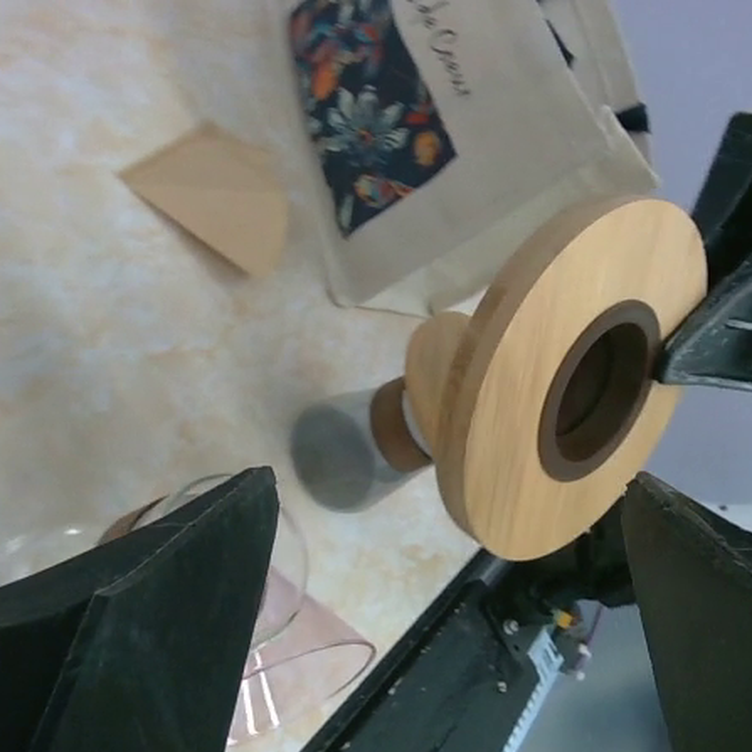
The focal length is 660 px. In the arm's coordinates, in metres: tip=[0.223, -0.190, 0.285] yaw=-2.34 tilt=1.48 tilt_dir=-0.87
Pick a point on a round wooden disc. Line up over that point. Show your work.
Round wooden disc: pixel (609, 264)
Where the gripper would land: (19, 651)
Offset right in the image: about 0.026 m
Offset up in the image: about 0.064 m
Image right, in the arm's axes = (cos(yaw), sin(yaw)) = (cos(-2.34), sin(-2.34)) = (-0.696, -0.718)
Image up, in the arm's axes = (-sin(yaw), cos(yaw)) = (0.718, -0.696)
Move = offset right * image right + offset up * image up = 0.026 * (-0.696, -0.718) + 0.064 * (0.718, -0.696) = (0.028, -0.063) m
Target = tip + move = (0.223, -0.190) + (0.028, -0.063) = (0.251, -0.253) m
Length of the move = sqrt(0.028^2 + (-0.063)^2) = 0.069 m
Lined up already (within 0.02 m)? 0.069 >= 0.02, so no
